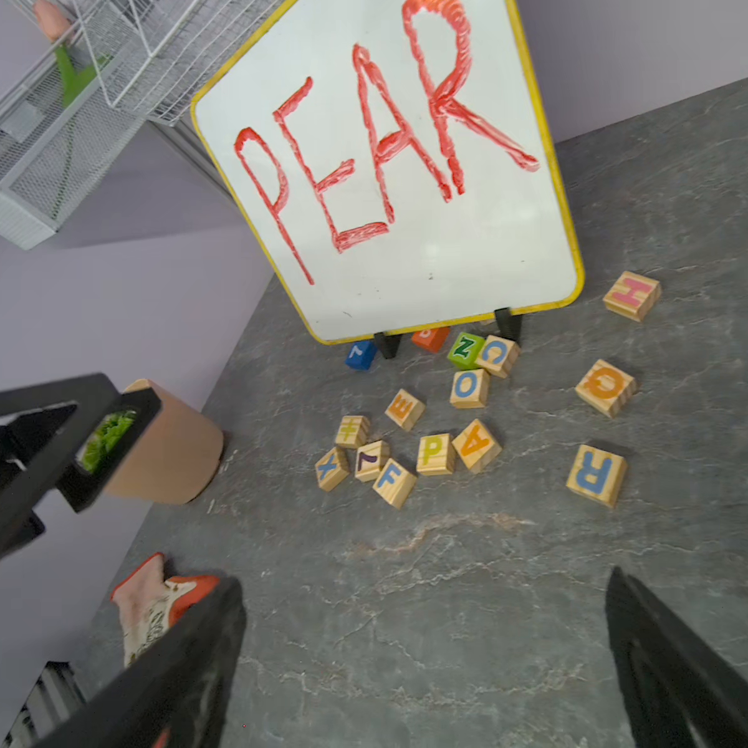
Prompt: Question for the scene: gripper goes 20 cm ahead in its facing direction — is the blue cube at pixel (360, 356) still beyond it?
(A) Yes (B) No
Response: (A)

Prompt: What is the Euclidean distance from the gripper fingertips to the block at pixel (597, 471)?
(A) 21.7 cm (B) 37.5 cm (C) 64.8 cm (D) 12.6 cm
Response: (A)

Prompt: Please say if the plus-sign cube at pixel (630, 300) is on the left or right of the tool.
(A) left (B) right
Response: (B)

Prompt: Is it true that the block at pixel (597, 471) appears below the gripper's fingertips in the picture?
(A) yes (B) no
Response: (B)

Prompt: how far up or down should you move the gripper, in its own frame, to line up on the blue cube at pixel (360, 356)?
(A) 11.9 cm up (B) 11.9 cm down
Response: (B)

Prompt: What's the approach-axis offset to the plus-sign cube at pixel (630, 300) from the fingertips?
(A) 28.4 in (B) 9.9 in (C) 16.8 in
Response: (B)

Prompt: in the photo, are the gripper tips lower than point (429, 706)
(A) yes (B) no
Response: (B)

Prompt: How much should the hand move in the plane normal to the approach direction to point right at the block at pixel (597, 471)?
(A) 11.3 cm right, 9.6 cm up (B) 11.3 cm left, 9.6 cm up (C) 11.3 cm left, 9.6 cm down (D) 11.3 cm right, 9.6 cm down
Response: (D)

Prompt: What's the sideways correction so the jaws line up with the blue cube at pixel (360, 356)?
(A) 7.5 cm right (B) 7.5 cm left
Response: (B)

